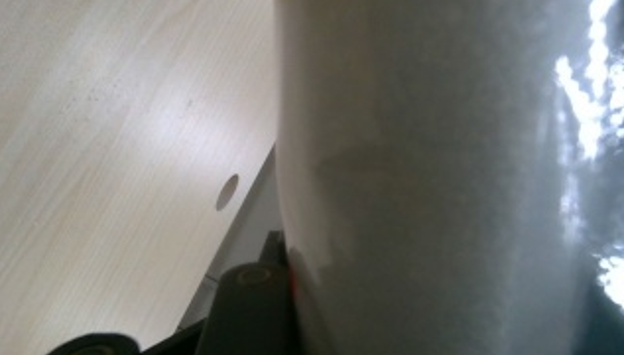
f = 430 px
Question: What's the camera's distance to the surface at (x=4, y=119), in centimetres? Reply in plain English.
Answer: Judging by eye, the surface at (x=4, y=119) is 19.9 centimetres from the camera.

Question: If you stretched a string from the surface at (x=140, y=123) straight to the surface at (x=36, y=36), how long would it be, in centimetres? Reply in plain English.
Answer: From the surface at (x=140, y=123) to the surface at (x=36, y=36) it is 11.0 centimetres.

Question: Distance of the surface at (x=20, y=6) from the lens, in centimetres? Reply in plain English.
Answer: Relative to the camera, the surface at (x=20, y=6) sits at a depth of 18.1 centimetres.

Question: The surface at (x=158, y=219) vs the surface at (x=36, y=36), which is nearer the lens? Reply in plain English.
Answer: Of the surface at (x=158, y=219) and the surface at (x=36, y=36), the lower depth value goes to the surface at (x=36, y=36).

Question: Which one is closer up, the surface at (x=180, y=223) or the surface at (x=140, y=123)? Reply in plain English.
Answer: Of the surface at (x=180, y=223) and the surface at (x=140, y=123), the shallower in depth is the surface at (x=140, y=123).

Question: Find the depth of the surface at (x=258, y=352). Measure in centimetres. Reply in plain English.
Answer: The surface at (x=258, y=352) appears at a camera distance of 6.1 centimetres.

